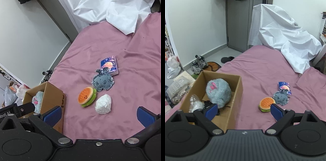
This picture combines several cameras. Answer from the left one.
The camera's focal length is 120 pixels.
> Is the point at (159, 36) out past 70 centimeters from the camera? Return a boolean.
False
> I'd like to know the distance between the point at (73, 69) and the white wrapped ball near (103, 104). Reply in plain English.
Between the point at (73, 69) and the white wrapped ball near (103, 104), the distance is 24.6 centimeters.
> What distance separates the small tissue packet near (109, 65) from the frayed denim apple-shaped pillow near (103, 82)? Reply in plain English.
The segment joining the small tissue packet near (109, 65) and the frayed denim apple-shaped pillow near (103, 82) has a length of 6.2 centimeters.
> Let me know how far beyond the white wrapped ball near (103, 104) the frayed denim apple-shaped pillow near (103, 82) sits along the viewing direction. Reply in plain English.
In this image, the frayed denim apple-shaped pillow near (103, 82) is behind the white wrapped ball near (103, 104) by roughly 5.3 centimeters.
